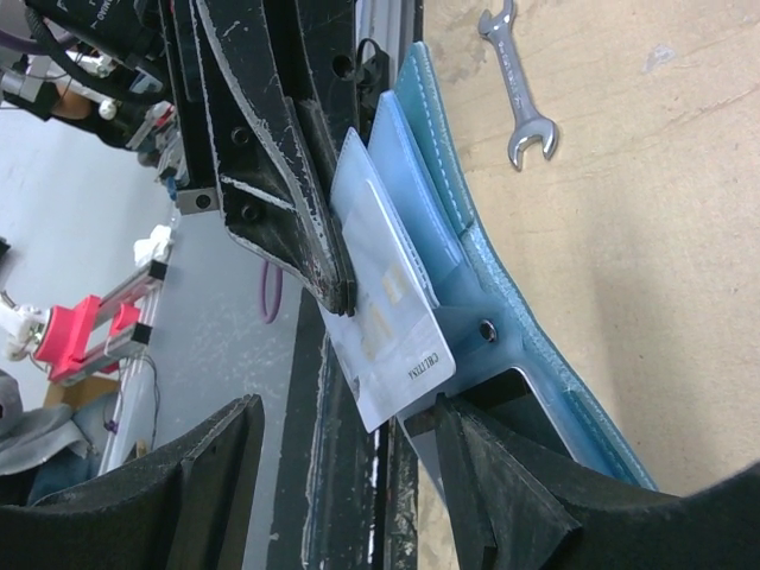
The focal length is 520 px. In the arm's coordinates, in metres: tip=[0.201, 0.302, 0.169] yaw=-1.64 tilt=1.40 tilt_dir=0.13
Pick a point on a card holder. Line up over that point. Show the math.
Card holder: pixel (425, 171)
Spot straight below the gripper: (384, 428)
Gap right in the picture ≈ 0.052 m
Gap up in the picture ≈ 0.044 m
Picture right, in the arm's axes = (cos(yaw), sin(yaw)) = (cos(-1.64), sin(-1.64)) = (-0.069, -0.998)
Picture up, in the arm's axes = (-sin(yaw), cos(yaw)) = (0.998, -0.069)
Move = gap right × picture right + gap up × picture up = 0.052 × (-0.069, -0.998) + 0.044 × (0.998, -0.069) = (0.040, -0.055) m
Goal = tip + move = (0.201, 0.302) + (0.040, -0.055) = (0.241, 0.247) m
Length of the move = √(0.040² + (-0.055)²) = 0.068 m
Lined up to begin with (within 0.02 m)? 0.068 ≥ 0.02, so no
